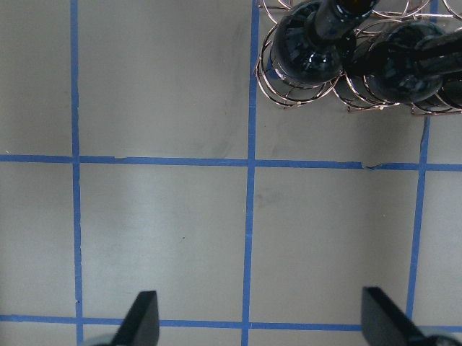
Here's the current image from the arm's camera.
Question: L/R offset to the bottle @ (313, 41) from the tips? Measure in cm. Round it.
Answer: right: 5 cm

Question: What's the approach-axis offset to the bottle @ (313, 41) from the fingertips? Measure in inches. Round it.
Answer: about 5 in

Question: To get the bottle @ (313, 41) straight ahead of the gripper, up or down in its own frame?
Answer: up

